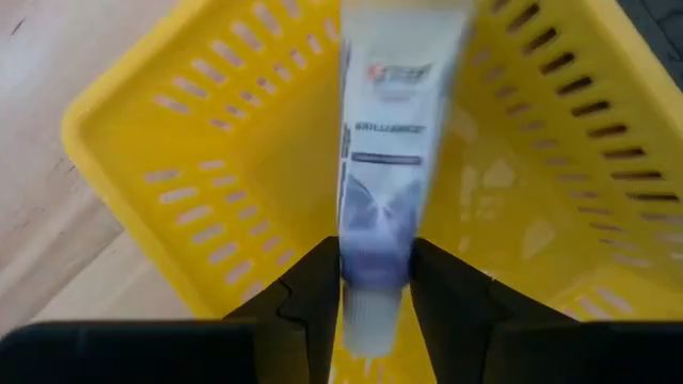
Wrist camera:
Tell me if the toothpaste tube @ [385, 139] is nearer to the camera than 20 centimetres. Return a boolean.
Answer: true
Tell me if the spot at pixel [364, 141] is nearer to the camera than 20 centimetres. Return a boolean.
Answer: true
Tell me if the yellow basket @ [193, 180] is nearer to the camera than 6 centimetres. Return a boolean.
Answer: false
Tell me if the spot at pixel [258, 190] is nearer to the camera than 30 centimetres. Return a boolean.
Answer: true
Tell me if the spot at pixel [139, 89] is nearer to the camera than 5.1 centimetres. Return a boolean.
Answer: false
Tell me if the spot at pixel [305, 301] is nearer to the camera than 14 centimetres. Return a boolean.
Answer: true
